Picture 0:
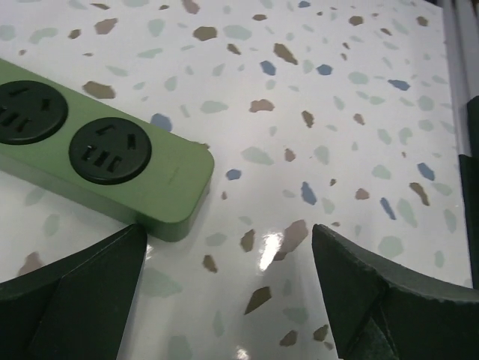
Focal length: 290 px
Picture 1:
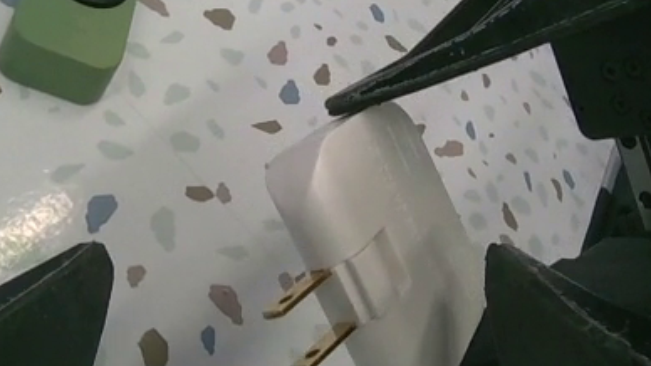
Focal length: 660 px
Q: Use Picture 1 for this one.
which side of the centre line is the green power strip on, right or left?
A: Left
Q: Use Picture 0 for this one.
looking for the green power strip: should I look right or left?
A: Left
